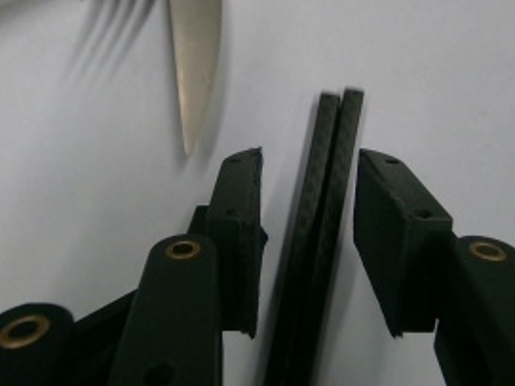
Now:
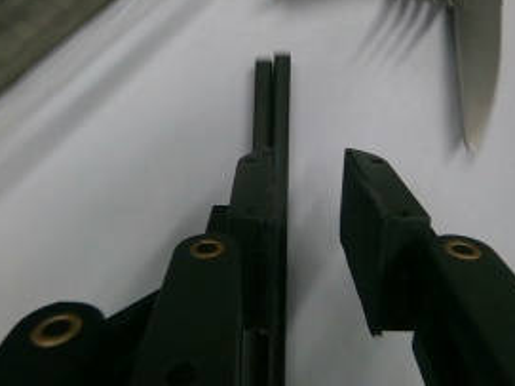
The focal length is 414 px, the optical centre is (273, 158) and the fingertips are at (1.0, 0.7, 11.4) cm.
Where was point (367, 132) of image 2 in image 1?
[92, 161]
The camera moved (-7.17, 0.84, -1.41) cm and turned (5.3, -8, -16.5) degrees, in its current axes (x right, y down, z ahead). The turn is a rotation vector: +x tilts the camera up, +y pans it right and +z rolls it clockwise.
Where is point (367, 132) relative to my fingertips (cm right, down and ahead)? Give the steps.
Same point in image 1: (92, 161)
Lens distortion: small
With the camera's turn undone = (92, 161) rotated by (-5.3, 8, 16.5) degrees = (158, 157)
Shift in x = 158 - 367 = -209 px
Pixels from centre = 158 - 273 = -115 px
Depth = (focal length * move right - pixels from centre * move ahead) / shift = (414 * (-7.17) - (-115) * (-1.41)) / (-209) = (-2968.38 - 162.15) / (-209) = -3130.53 / (-209) = 15.0 cm
Right of the camera = (x - centre x) * depth / focal length = (367 - 273) * 15.0 / 414 = 3.4 cm
Down from the camera = (y - centre y) * depth / focal length = (132 - 158) * 15.0 / 414 = -0.9 cm
Offset = (right, down, depth) - fingertips = (3.4, -0.9, 15.0) - (1.0, 0.7, 11.4) = (2.4, -1.6, 3.6) cm
Between the fingers? no
